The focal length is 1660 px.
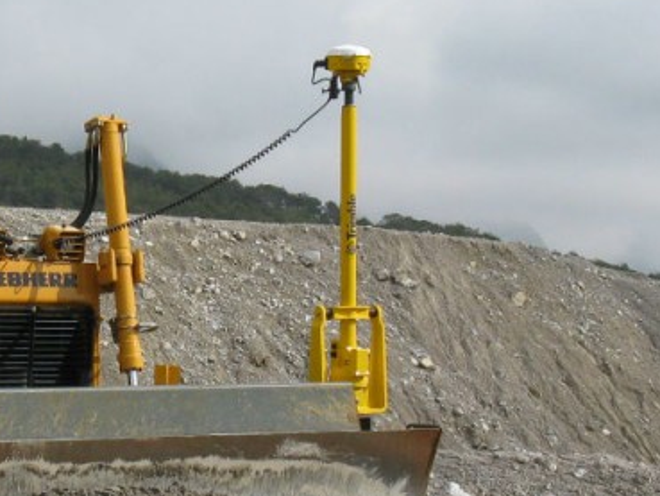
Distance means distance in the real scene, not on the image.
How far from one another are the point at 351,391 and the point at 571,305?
66.0 feet

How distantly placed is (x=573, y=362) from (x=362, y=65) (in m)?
18.1

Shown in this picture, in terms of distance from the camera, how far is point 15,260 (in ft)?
26.7

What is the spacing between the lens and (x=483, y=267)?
2784 centimetres

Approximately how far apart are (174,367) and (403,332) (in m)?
15.7

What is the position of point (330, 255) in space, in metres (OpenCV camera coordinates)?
(-0.01, 0.12, 26.27)

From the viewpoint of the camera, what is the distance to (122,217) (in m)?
8.54

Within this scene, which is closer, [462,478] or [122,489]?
[122,489]

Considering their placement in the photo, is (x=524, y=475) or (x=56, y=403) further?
(x=524, y=475)

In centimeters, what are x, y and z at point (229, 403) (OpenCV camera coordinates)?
(-46, 72, 771)

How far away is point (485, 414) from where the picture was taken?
23.3m

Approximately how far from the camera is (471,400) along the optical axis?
23.6m

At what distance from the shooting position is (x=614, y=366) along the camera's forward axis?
87.5ft

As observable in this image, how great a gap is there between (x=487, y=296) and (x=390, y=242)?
69.0 inches

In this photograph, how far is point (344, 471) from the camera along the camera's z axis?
26.1 feet

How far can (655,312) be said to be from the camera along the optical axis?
29.3m

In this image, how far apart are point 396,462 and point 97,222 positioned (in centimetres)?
309

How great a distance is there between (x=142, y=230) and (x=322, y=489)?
1724 cm

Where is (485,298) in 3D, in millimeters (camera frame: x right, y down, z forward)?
(2453, 808, 26873)

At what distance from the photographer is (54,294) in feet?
27.0
